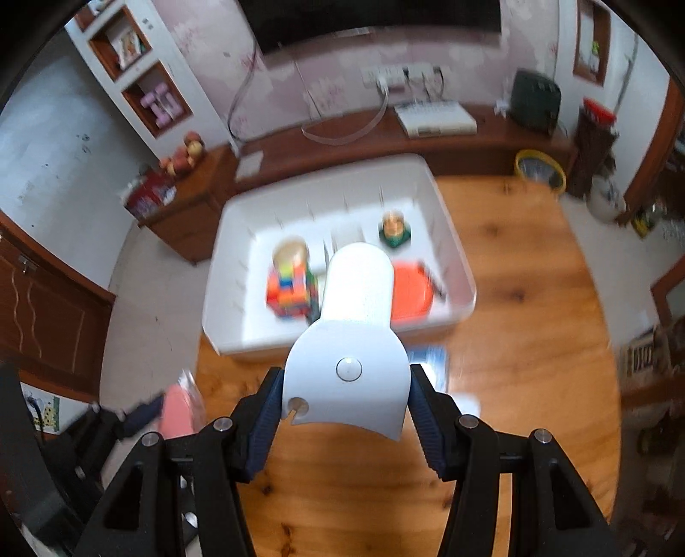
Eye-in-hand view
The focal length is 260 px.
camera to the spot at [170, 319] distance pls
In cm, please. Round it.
About 127cm.
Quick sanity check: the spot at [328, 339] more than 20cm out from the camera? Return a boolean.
False
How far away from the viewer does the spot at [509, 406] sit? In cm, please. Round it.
About 26cm.
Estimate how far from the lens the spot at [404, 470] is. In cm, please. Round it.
About 26cm.
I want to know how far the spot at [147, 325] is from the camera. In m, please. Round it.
About 1.30m.
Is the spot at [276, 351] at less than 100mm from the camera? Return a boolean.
False
